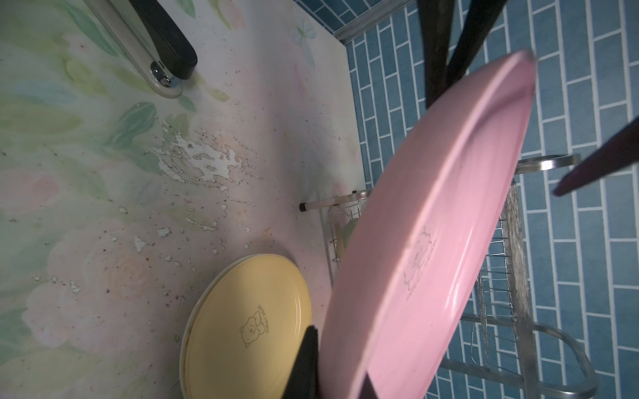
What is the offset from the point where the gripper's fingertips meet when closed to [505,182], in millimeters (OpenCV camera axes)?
(133, -69, 71)

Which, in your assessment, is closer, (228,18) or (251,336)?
(251,336)

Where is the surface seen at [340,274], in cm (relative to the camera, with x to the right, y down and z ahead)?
(0.5, 1.9, 6.7)

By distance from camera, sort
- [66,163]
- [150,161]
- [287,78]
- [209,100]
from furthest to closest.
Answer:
[287,78]
[209,100]
[150,161]
[66,163]

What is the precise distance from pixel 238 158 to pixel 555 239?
69.0 centimetres

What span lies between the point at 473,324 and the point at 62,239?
82.1cm

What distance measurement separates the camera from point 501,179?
0.163 m

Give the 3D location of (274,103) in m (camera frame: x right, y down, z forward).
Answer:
(-0.093, -0.180, 0.412)

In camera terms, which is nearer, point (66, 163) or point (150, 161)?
point (66, 163)

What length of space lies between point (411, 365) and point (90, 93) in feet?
1.158

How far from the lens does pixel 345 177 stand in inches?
24.10

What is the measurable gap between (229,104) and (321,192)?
0.249 metres

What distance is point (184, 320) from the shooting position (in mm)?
261

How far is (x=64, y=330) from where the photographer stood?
18.7cm

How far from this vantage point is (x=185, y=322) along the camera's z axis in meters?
0.261

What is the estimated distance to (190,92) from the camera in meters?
0.290

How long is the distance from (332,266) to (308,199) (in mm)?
161

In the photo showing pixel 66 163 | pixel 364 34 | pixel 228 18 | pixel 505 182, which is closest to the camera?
pixel 505 182

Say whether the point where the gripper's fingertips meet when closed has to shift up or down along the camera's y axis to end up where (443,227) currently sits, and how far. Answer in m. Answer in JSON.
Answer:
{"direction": "up", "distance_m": 0.038}

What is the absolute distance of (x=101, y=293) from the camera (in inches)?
8.13

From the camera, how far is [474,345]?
63.9cm

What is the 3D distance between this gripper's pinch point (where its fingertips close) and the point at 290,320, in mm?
300

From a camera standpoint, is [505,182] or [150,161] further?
[150,161]

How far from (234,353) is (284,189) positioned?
0.247 m

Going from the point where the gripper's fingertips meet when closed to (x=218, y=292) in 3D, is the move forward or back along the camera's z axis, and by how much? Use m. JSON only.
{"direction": "forward", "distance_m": 0.175}

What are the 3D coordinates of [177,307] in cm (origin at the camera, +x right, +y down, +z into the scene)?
(-16.9, 10.6, 25.6)

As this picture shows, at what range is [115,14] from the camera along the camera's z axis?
223mm
